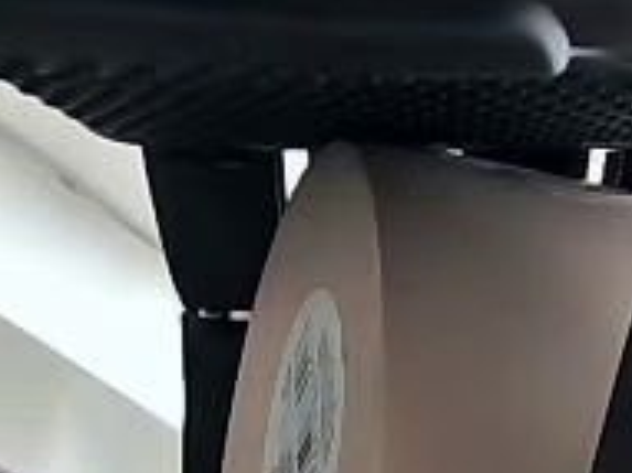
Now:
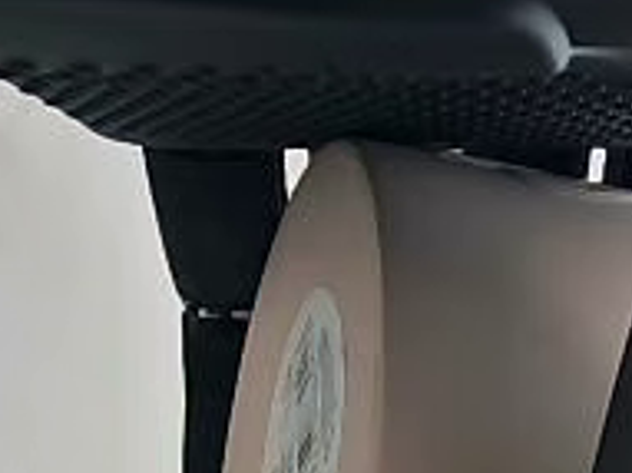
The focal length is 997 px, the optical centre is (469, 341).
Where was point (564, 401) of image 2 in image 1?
moved
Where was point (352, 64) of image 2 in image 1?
on the gripper
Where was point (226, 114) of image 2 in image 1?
on the gripper
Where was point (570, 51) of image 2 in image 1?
on the gripper
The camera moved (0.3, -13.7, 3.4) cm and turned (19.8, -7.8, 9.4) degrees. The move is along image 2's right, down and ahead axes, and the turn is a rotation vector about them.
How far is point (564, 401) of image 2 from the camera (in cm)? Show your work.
In image 1: it moved, so can't triangulate
Depth ≈ 9.0 cm
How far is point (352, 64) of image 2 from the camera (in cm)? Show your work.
In image 1: it moves with the camera, so can't triangulate
Depth ≈ 6.6 cm
